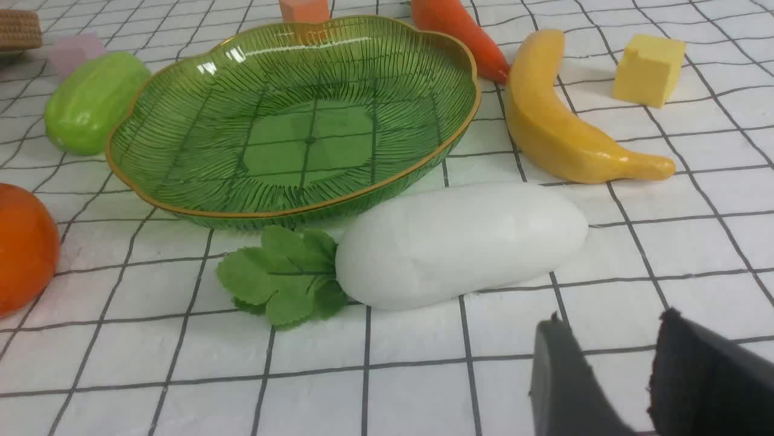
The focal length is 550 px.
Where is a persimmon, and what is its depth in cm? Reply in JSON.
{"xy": [28, 226], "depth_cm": 29.2}
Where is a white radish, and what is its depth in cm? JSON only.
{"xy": [452, 241], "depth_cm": 24.9}
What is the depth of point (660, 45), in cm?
37.1
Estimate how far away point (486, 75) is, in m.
0.432
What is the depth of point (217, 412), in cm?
24.8
